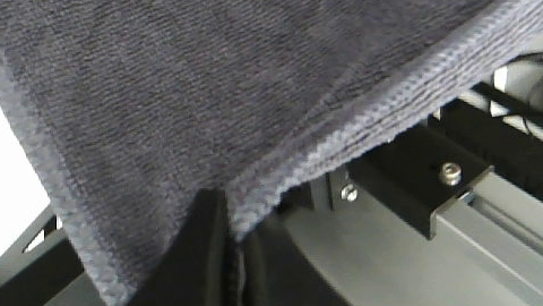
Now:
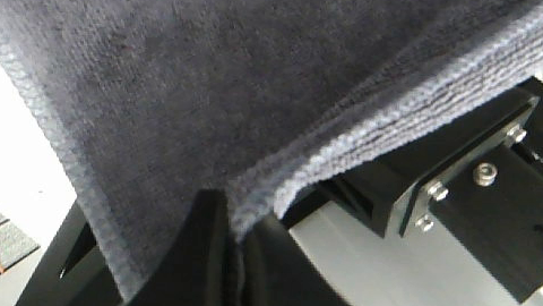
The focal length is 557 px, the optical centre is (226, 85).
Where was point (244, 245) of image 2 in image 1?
on the gripper
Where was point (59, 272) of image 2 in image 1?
[23, 250]
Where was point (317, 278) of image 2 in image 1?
on the gripper
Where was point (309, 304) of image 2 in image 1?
on the gripper
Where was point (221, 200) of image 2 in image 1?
on the gripper
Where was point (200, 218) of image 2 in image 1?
on the gripper
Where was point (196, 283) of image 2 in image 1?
on the gripper
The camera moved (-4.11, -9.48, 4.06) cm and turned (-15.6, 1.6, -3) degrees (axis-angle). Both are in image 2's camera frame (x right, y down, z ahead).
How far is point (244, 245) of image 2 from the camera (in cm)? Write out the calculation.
Match in image 1: it moves with the camera, so can't triangulate
Depth by eye: about 9.4 cm
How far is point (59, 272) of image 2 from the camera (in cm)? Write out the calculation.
Match in image 1: (23, 250)
Lens distortion: small
Without the rotation = (23, 250) rotated by (15.6, -1.6, 3) degrees = (9, 84)
Parallax in y = 84 - 272 = -188 px
Pixels from centre = 84 - 85 = -1 px
Depth = (focal length * move down - pixels from centre * move ahead) / parallax = (557 * (-9.48) - (-1) * 4.06) / (-188) = (-5280.36 - (-4.06)) / (-188) = -5276.3 / (-188) = 28.1 cm
